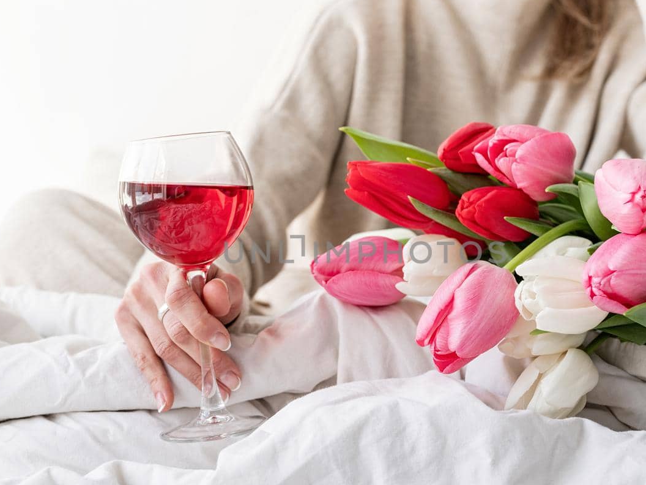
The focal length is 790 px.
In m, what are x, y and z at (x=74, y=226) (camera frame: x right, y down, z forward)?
(-0.44, -0.03, 1.42)

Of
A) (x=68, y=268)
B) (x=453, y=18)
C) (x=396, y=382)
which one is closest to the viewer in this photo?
(x=396, y=382)

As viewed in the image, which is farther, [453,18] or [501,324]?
[453,18]

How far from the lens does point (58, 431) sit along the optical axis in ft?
2.13

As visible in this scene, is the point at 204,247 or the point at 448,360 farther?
the point at 204,247

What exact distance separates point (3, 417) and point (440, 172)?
16.7 inches

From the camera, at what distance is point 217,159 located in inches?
27.7

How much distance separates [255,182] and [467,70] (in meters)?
0.58

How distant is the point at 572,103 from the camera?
167 cm

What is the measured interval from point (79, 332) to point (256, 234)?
0.39 metres

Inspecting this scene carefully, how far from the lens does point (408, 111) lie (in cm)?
169

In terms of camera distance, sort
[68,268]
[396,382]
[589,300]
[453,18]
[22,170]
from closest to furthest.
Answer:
1. [589,300]
2. [396,382]
3. [68,268]
4. [453,18]
5. [22,170]

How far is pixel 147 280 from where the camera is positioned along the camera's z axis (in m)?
0.81

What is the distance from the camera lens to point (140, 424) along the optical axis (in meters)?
0.69

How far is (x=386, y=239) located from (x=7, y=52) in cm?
286

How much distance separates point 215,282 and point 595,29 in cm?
124

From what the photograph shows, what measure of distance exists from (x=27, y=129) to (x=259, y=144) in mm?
2066

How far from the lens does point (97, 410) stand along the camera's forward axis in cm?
70

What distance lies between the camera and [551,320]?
524 mm

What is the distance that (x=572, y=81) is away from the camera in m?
1.64

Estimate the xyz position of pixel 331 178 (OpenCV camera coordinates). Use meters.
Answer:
(0.02, -0.13, 1.64)

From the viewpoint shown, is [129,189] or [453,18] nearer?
[129,189]

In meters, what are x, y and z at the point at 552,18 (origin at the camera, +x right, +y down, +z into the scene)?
(0.50, -0.48, 1.68)
